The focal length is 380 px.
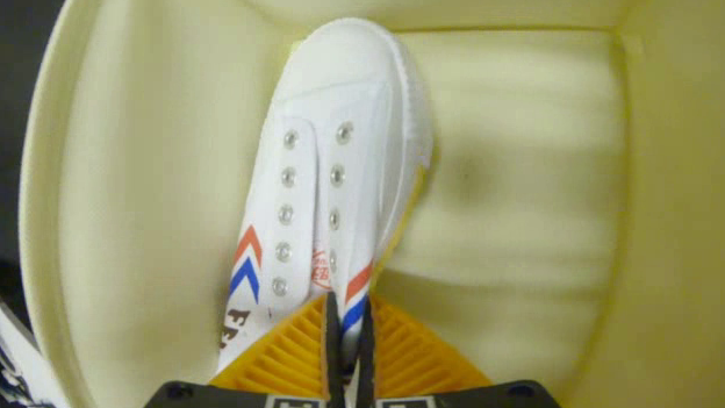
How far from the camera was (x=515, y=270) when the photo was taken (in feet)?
0.61

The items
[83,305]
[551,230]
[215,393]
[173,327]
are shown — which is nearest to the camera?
[215,393]

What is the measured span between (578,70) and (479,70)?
2.32 inches

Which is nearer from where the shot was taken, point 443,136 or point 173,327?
point 173,327

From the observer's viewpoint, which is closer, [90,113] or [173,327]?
[90,113]

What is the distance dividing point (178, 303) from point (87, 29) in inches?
4.98

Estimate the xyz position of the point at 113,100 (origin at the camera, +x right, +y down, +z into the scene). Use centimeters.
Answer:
(-8.1, -3.4, 9.7)

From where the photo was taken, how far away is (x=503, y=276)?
188 mm

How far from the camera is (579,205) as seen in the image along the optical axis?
17.7 cm

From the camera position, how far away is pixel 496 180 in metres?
0.19

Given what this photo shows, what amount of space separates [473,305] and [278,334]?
0.385 ft

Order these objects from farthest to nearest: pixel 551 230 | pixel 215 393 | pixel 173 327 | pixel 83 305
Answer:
pixel 551 230, pixel 173 327, pixel 83 305, pixel 215 393

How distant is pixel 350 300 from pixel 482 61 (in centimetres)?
16.0

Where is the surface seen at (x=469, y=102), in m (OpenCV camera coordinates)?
(0.059, -0.062, 0.192)

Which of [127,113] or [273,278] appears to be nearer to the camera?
[127,113]

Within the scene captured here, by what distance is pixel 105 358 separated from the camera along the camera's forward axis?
104 mm

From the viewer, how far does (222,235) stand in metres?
0.17

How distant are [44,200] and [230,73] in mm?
105

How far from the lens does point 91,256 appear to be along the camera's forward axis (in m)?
0.10

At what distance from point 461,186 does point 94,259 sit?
0.17 metres

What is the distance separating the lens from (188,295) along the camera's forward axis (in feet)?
0.49

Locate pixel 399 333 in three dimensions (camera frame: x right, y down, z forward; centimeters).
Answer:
(1.2, 5.0, 11.7)

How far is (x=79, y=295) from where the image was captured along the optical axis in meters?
0.10
